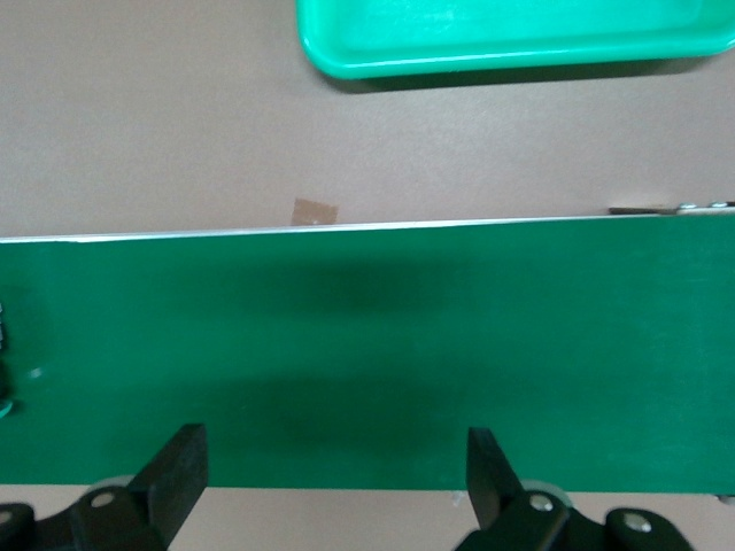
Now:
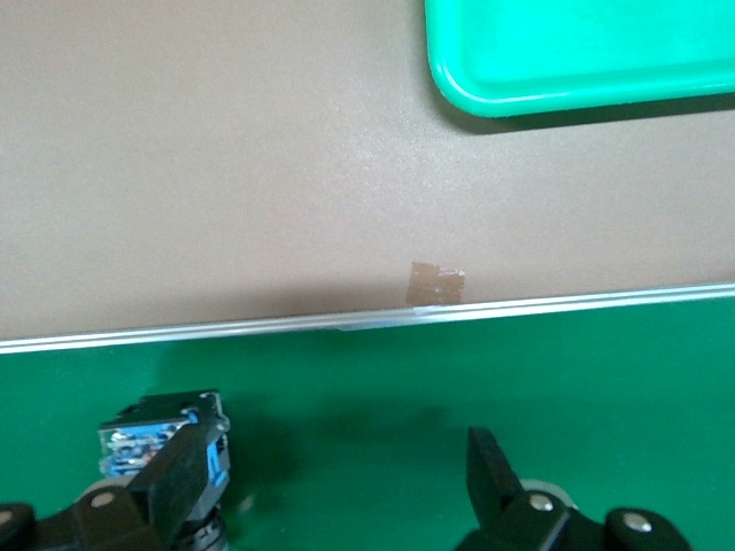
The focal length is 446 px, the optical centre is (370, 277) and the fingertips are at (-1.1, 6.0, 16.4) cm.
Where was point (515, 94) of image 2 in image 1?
[368, 60]
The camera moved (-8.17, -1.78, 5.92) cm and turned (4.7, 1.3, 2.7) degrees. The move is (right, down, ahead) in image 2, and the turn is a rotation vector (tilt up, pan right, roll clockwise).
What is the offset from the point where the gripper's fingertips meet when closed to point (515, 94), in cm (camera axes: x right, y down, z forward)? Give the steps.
Match in image 1: (368, 60)
Lens distortion: small
With the camera's turn undone = (368, 60) rotated by (-4.7, -1.3, -2.7) degrees = (349, 104)
Disparity in x = 349 - 515 = -166 px
Pixels from centre = 349 - 370 = -21 px
Depth = (focal length · move right - pixels from centre · move ahead) / disparity = (446 · (-8.17) - (-21) · 5.92) / (-166) = (-3643.82 - (-124.32)) / (-166) = -3519.5 / (-166) = 21.2 cm
Right of the camera = (x - centre x) · depth / focal length = (515 - 370) · 21.2 / 446 = 6.9 cm
Down from the camera = (y - centre y) · depth / focal length = (94 - 277) · 21.2 / 446 = -8.7 cm
Offset = (right, down, depth) - fingertips = (6.9, -8.7, 21.2) - (-1.1, 6.0, 16.4) = (8.0, -14.7, 4.8) cm
Is that point where the fingertips would close? no
